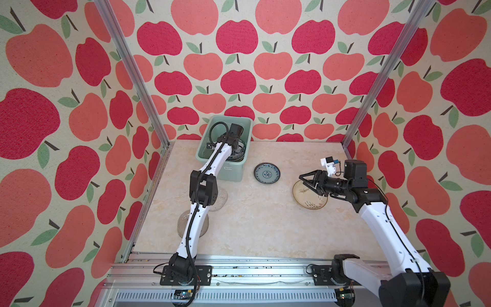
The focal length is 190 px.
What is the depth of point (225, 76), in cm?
95.9
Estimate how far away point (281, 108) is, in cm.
109.7
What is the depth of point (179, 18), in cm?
77.3
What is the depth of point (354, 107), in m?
1.068
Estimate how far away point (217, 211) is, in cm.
93.6
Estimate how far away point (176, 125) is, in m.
1.163
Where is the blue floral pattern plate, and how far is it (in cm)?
(264, 173), 107.4 cm
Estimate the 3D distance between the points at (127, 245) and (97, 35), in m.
0.881
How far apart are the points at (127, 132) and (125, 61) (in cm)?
32.0
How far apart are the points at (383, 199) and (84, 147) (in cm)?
96.0
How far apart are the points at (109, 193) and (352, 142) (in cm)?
133.3
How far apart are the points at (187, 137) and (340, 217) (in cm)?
100.2
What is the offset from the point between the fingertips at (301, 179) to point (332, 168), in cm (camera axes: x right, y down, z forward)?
10.4, -4.8, -4.1
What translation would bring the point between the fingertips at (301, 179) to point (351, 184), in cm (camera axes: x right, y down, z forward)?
11.0, -0.3, -16.1
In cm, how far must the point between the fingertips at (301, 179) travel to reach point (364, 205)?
25.8
